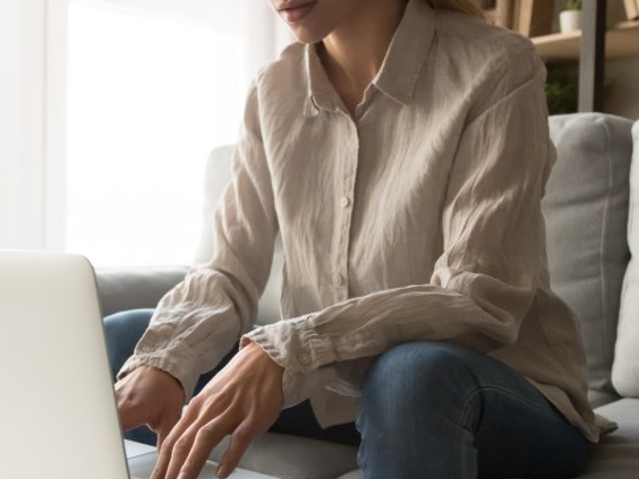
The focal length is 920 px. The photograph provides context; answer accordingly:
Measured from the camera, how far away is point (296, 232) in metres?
1.17

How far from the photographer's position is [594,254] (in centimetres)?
146

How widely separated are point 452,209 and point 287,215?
0.86 feet

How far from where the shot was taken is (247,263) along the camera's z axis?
47.4 inches

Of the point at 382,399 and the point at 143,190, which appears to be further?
the point at 143,190

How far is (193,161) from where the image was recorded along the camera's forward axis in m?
2.85

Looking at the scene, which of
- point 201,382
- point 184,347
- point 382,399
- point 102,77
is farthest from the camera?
point 102,77

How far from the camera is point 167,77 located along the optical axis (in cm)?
278

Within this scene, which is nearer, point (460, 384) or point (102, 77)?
point (460, 384)

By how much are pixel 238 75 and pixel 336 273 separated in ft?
6.22

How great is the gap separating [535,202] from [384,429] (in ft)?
1.12

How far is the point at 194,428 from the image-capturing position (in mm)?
735

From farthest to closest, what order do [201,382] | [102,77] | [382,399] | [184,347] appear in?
[102,77]
[201,382]
[184,347]
[382,399]

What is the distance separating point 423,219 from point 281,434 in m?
0.34

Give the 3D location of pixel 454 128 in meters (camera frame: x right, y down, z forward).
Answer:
(0.15, -0.12, 1.03)

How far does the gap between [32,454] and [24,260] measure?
15 centimetres

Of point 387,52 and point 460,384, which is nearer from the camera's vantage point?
point 460,384

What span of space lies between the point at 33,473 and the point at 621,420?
89 cm

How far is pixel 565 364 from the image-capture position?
1.04 m

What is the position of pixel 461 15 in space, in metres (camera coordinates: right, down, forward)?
(0.18, -0.28, 1.18)

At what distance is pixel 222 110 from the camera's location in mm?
2914

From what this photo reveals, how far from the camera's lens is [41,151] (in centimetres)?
243

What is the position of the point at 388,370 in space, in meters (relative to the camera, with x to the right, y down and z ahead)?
(0.06, 0.11, 0.80)
